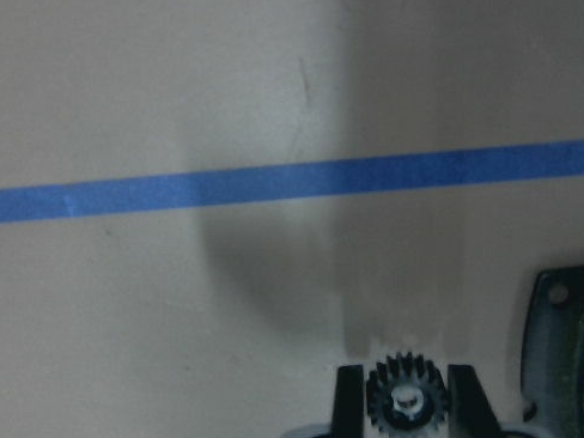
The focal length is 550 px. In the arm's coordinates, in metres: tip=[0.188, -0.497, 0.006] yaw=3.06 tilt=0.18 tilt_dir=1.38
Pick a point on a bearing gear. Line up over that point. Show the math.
Bearing gear: at (407, 396)
Where the gripper would land: (405, 399)
Error right in the picture ≈ 0.001 m
Error up in the picture ≈ 0.006 m
Picture right, in the arm's axes = (cos(yaw), sin(yaw)) = (cos(3.06), sin(3.06)) = (-0.997, 0.082)
Picture up, in the arm's axes = (-sin(yaw), cos(yaw)) = (-0.082, -0.997)
Move = error right · picture right + error up · picture up = 0.001 · (-0.997, 0.082) + 0.006 · (-0.082, -0.997) = (-0.001, -0.006) m
Target = tip + move = (0.188, -0.497) + (-0.001, -0.006) = (0.187, -0.503) m
Length of the move = √((-0.001)² + (-0.006)²) = 0.006 m
Lined up before moving (within 0.02 m)? 0.006 < 0.02, so yes
